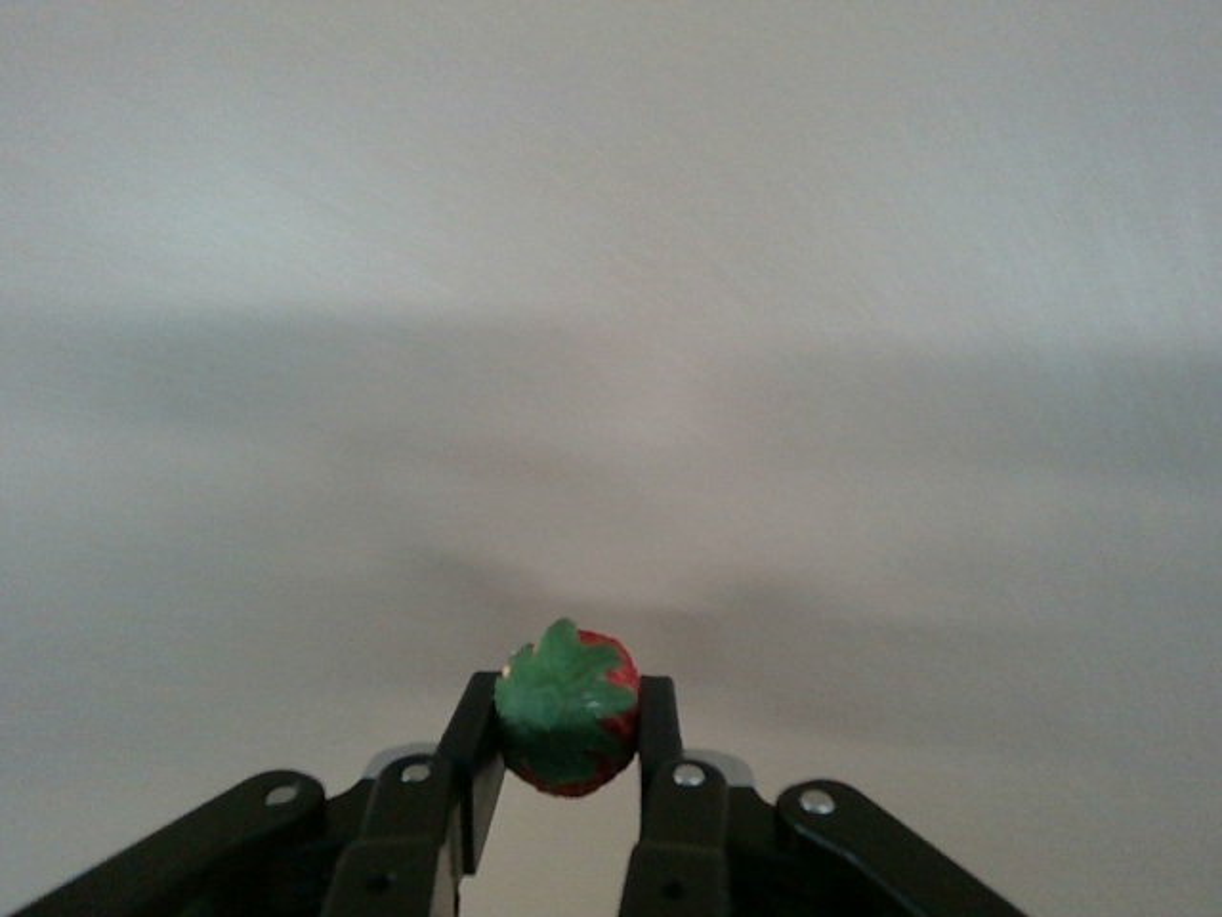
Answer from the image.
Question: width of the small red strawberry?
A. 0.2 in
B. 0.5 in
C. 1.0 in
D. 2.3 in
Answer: C

